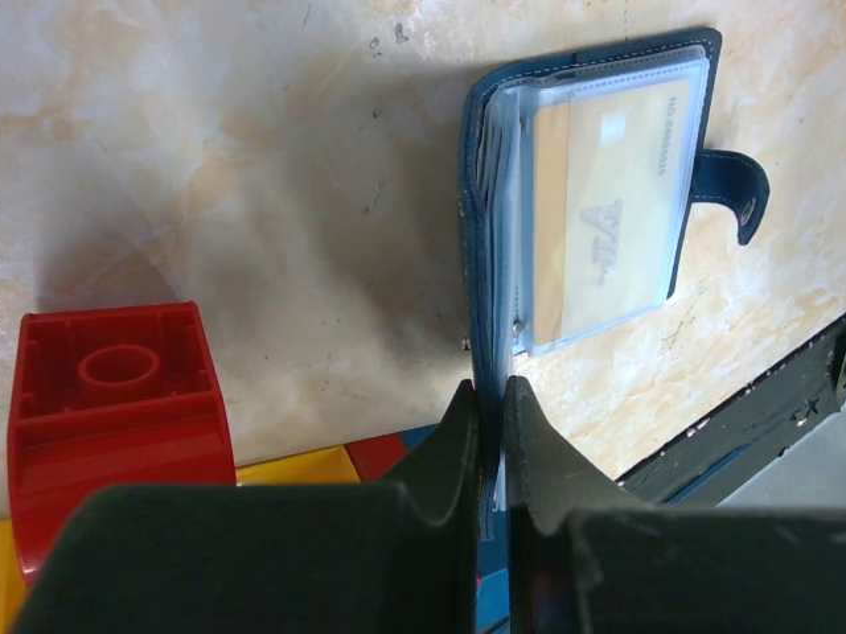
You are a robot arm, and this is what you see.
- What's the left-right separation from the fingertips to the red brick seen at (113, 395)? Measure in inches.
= left 2.8
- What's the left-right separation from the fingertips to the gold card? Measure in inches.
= right 1.4
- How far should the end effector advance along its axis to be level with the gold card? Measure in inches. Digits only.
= 2.4
